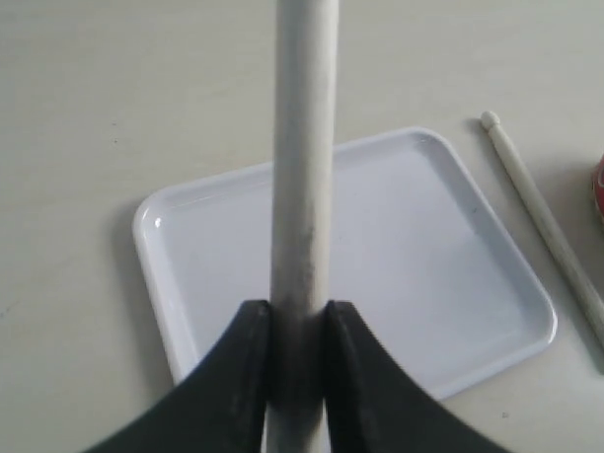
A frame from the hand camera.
Question: Is the camera closer to the surface at (37, 135) than to the surface at (518, 118)? Yes or no?
Answer: yes

Question: How do the surface at (379, 419) and the surface at (144, 98) compare, which is closer to the camera?
Answer: the surface at (379, 419)

Question: Find the depth of the surface at (340, 188).
Answer: 377 mm

Question: Looking at this photo, is the surface at (496, 25) or the surface at (386, 361) farther from where the picture was taken?
Answer: the surface at (496, 25)

